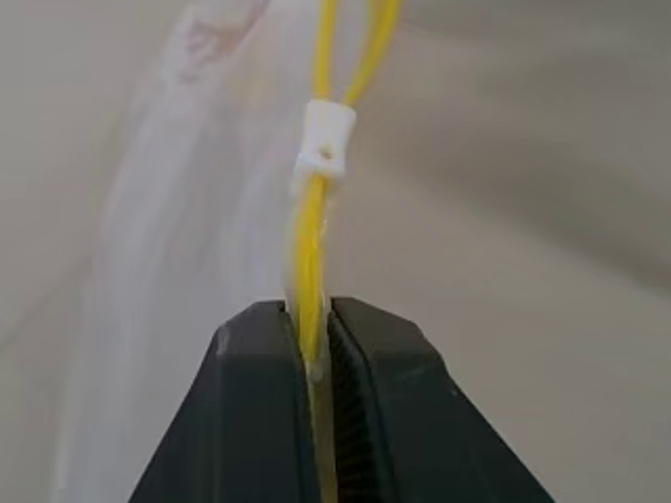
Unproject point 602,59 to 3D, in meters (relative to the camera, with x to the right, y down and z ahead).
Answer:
(0.071, -0.051, 0.232)

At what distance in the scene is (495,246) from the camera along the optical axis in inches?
8.13

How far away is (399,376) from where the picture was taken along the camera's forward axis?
76mm

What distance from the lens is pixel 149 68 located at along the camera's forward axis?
0.311 metres

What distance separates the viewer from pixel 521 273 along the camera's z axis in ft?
0.654

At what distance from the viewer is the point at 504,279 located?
200 mm

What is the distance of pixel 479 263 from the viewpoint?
205 mm

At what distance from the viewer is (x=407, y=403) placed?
7.2cm

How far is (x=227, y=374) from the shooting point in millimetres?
74

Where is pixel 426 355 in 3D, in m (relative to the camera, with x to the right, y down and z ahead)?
(0.008, 0.010, 0.079)

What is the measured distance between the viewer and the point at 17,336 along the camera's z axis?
0.249m
